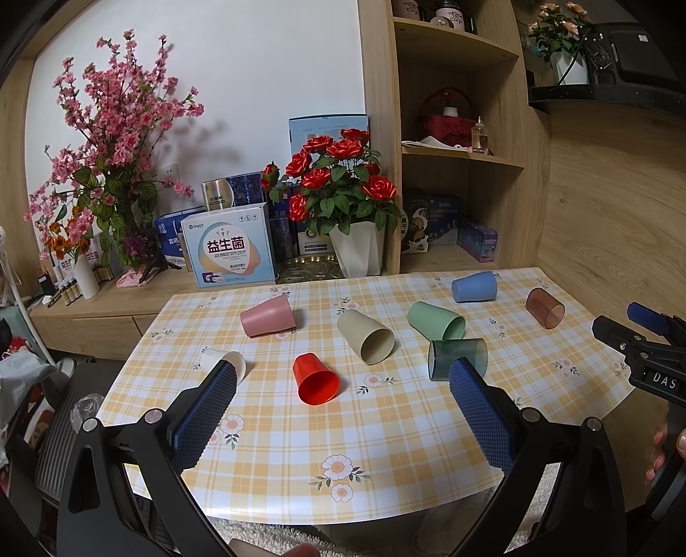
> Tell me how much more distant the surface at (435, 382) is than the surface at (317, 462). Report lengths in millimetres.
111 mm
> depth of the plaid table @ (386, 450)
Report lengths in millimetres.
301 mm
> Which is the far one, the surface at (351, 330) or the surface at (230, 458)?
The surface at (351, 330)
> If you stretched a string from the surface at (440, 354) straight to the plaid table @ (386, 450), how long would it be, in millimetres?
166 mm
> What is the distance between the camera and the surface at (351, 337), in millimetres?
456 mm
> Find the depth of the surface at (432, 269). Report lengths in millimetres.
820 mm
